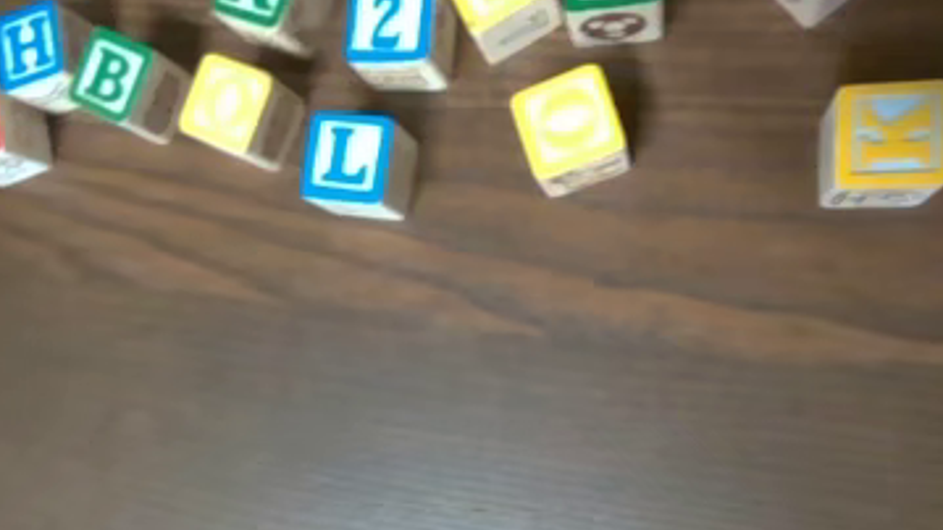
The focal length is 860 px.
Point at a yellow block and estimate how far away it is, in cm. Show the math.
Position in the image: (229, 85)
Edge pixels: (210, 141), (241, 63)
Size in the image = √((241 − 210)² + (141 − 63)²) = 84 px
Actual size ≈ 2.9 cm
Depth = focal length × actual size ÷ size in the image = 860 × 2.9 ÷ 84 = 29.7 cm
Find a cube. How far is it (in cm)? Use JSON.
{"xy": [889, 122], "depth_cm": 24.1}
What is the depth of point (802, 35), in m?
0.276
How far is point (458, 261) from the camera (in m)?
0.309
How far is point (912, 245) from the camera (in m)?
0.267
